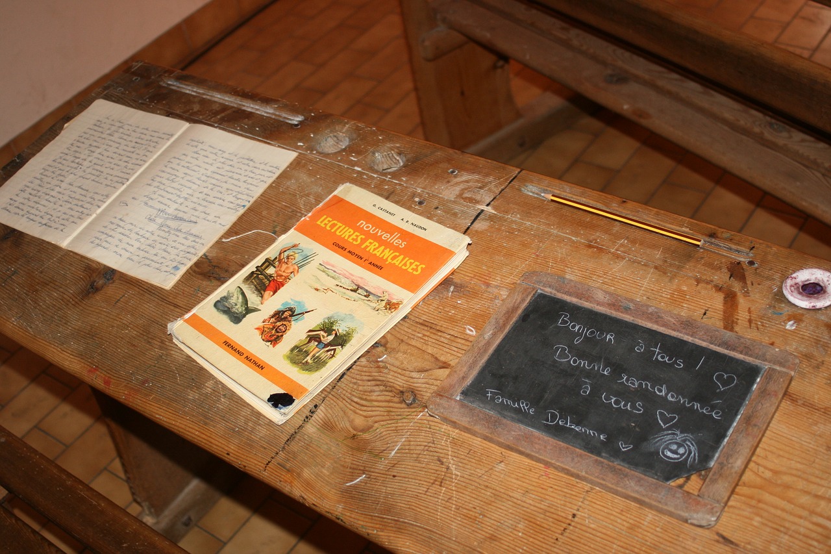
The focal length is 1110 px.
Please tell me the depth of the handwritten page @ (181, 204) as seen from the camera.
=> Approximately 105.0 cm.
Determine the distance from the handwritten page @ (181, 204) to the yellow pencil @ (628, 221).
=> 41.9 cm or so.
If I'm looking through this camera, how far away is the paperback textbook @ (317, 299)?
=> 92.1 cm from the camera.
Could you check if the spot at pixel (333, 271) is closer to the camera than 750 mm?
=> no
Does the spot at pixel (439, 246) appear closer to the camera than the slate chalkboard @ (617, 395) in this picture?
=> no
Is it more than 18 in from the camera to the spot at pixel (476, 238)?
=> yes
